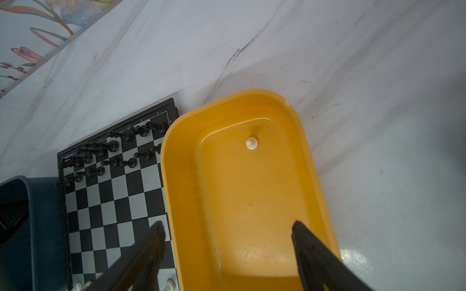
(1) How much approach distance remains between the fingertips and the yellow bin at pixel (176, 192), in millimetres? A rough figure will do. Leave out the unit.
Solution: 92
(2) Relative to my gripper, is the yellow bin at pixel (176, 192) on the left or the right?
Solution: left
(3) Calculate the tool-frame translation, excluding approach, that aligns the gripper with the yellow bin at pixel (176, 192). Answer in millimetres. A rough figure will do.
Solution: left: 61, down: 61
